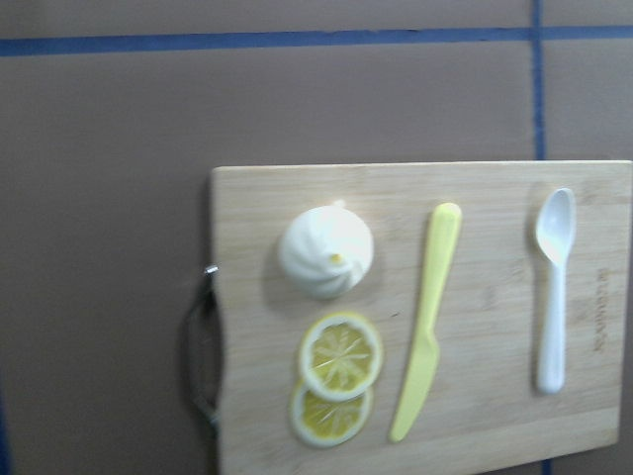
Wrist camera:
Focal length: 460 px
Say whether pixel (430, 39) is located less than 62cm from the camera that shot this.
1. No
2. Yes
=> 2.
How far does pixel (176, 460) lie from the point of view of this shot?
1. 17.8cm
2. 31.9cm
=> 2.
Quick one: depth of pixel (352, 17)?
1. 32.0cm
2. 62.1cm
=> 1.
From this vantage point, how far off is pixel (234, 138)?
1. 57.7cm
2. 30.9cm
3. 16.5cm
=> 2.
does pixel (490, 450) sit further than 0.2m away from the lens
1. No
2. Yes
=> 2.
